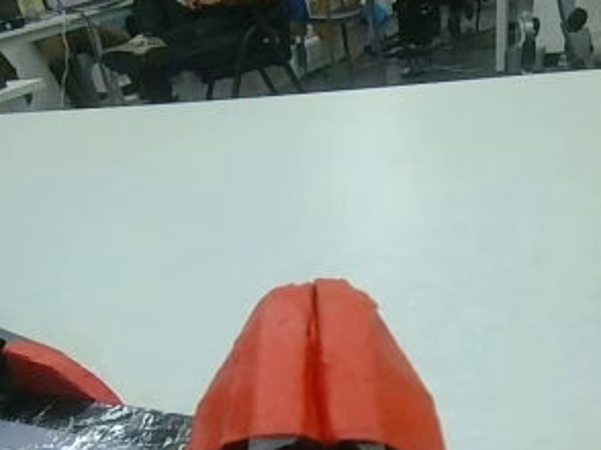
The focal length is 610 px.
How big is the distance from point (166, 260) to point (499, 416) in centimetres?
23.3

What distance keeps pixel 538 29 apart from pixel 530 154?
2415 mm

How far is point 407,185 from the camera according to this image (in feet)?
1.390

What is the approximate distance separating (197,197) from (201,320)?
7.87 inches

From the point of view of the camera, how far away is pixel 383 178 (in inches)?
17.41

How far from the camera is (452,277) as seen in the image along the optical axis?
0.959 ft

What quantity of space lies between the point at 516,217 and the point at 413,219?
5.7cm

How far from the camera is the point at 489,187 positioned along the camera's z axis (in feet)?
1.295

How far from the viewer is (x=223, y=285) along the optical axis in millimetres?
325

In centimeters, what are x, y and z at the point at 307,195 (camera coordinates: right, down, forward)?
(0.5, -1.9, 43.5)

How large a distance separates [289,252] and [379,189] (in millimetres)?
103

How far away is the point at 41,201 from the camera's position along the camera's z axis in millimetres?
539

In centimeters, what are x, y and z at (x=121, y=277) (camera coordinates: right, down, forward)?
(-10.5, 3.1, 36.1)

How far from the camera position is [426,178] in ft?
1.403

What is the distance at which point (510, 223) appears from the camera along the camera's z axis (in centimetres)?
33.8

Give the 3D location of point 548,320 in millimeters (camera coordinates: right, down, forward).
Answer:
(100, 38, 243)

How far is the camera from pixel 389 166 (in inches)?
18.37
